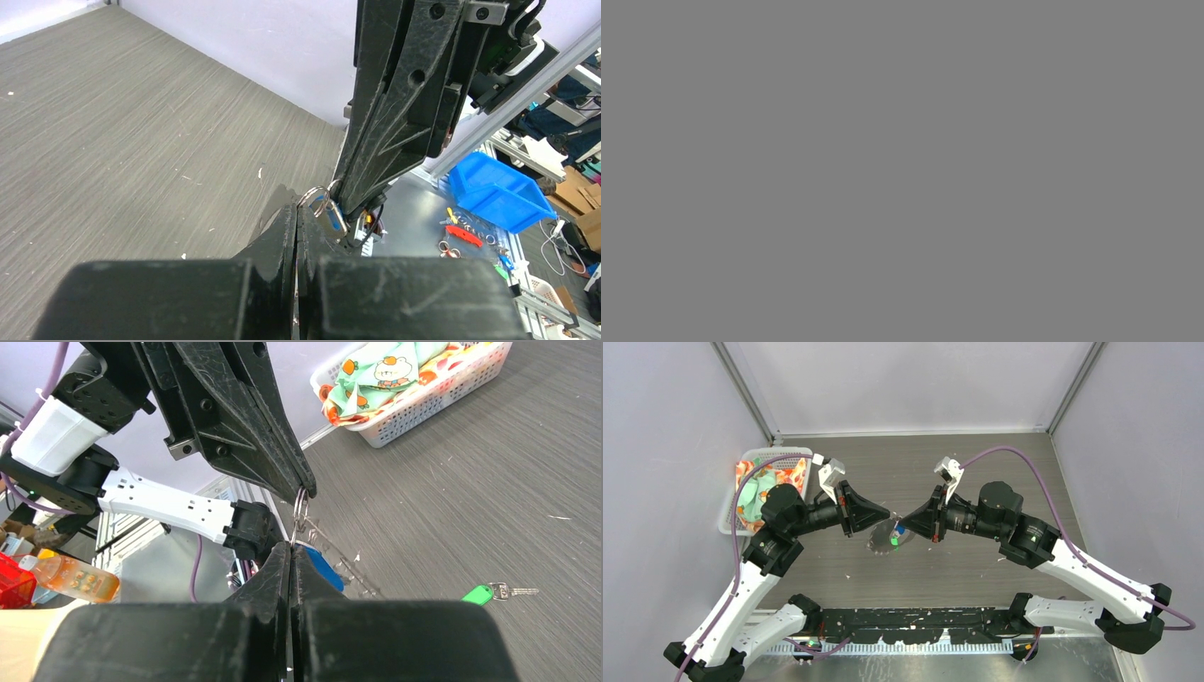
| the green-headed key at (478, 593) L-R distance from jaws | right by 26 cm |
